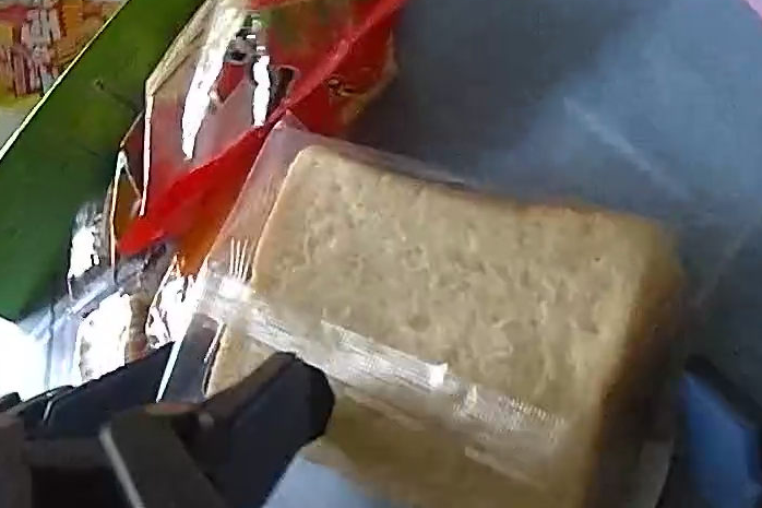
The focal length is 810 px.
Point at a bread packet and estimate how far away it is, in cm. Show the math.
Location: (492, 345)
Opposite edges: (395, 503), (481, 191)
Size in the image = √((481 - 395)² + (503 - 191)²) = 324 px
Real size ≈ 5.5 cm
Distance from the camera = focal length · real size / size in the image = 810 · 5.5 / 324 = 13.8 cm
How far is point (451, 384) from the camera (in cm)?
12.6
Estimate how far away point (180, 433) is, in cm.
8.5
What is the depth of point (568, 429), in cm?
11.4
